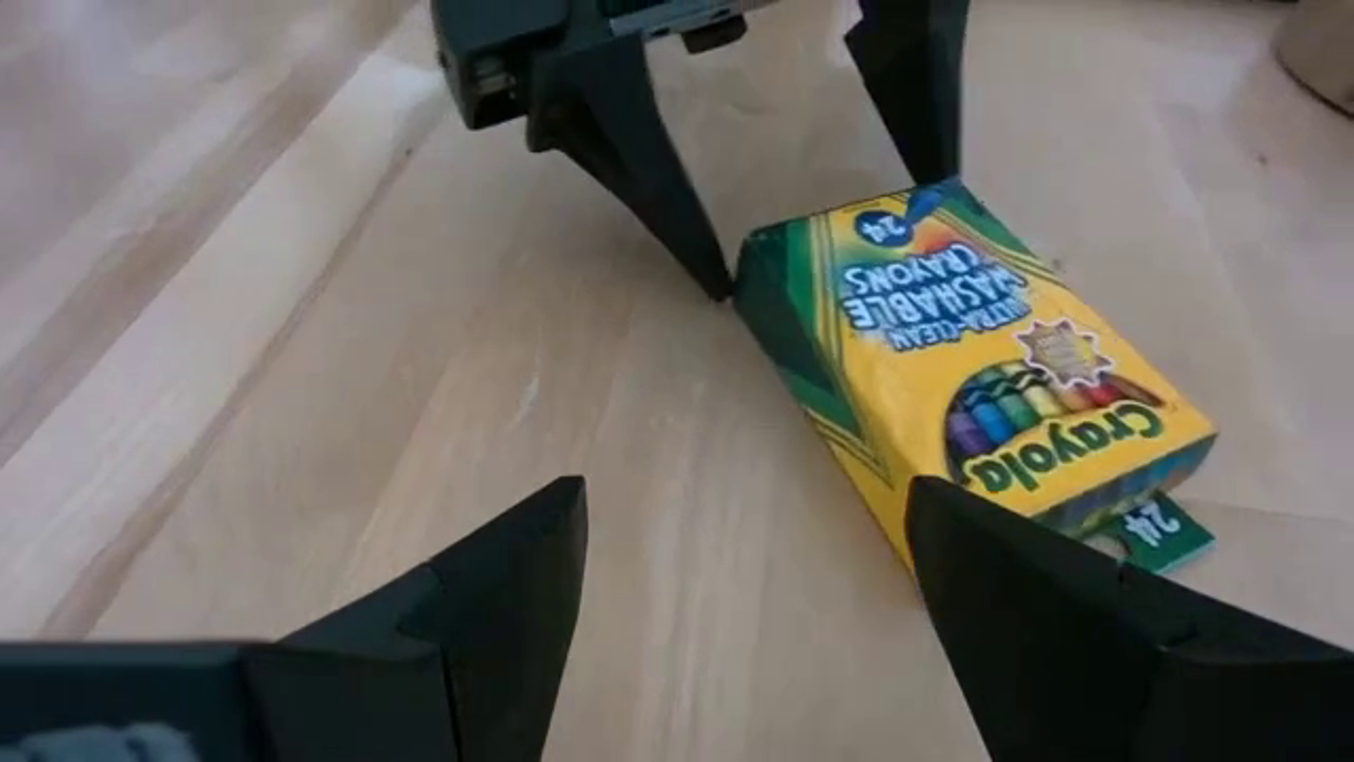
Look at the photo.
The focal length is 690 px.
the crayon box at (965, 379) width estimate (inches) ... 2.9
